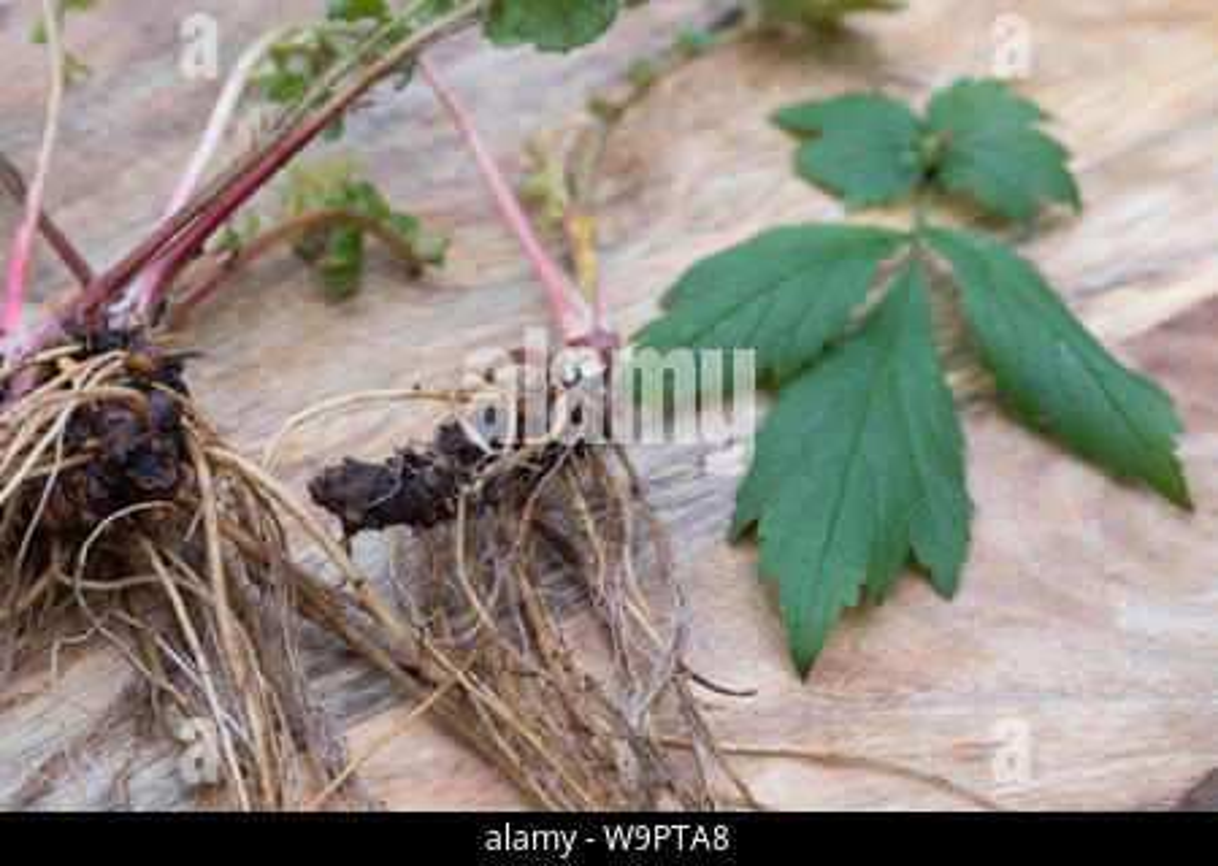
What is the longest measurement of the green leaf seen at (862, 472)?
The longest side of the green leaf seen at (862, 472) is approximately 6.3 centimetres.

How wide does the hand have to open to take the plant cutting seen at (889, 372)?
The breadth of the plant cutting seen at (889, 372) is about 9.5 centimetres.

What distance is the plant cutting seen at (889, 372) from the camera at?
The camera depth at the plant cutting seen at (889, 372) is 29.0 centimetres.

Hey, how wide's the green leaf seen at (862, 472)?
Edge to edge, the green leaf seen at (862, 472) spans 3.2 centimetres.

